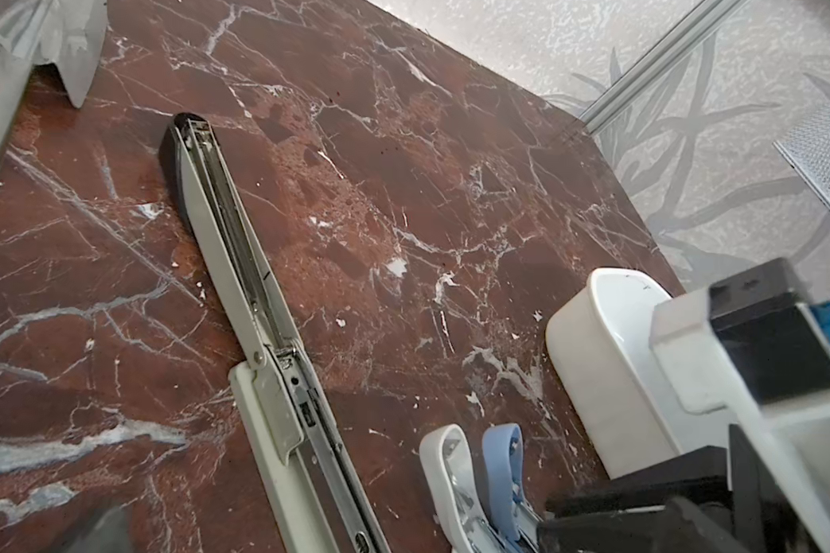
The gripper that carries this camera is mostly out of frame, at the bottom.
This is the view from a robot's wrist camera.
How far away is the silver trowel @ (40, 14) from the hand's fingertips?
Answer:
306 mm
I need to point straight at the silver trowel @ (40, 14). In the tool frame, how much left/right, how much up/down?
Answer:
181 mm left, 54 mm up
